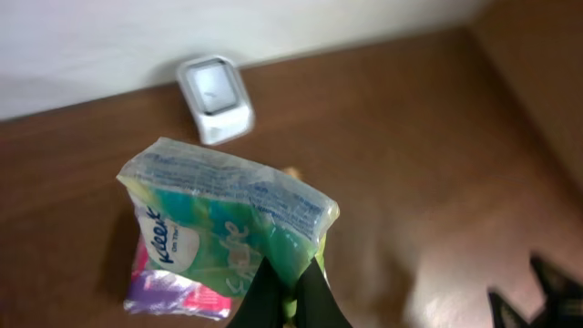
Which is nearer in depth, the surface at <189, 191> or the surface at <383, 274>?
Should be the surface at <189, 191>.

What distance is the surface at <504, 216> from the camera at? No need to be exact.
Depth: 67 centimeters.

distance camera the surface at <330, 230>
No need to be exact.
Estimated at 54 centimeters.

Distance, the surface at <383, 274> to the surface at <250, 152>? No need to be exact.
That's roughly 33 centimeters.

